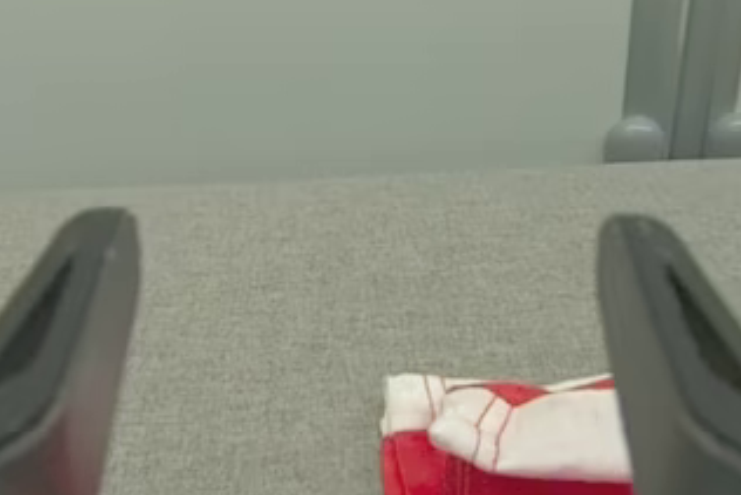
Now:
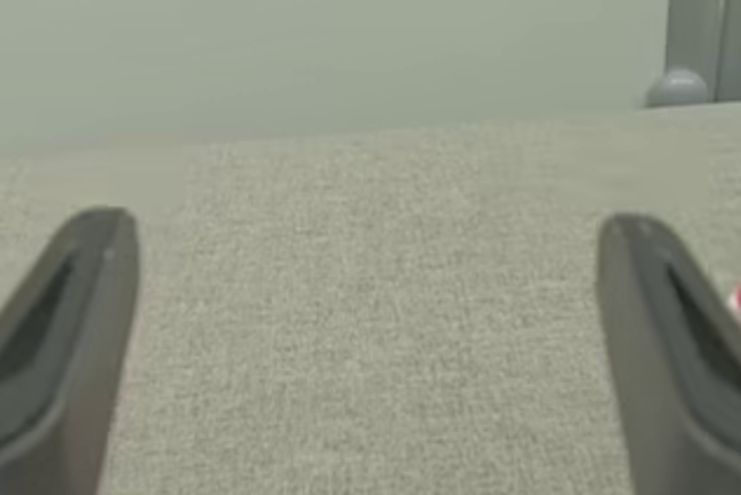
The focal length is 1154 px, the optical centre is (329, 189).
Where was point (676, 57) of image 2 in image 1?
[634, 103]
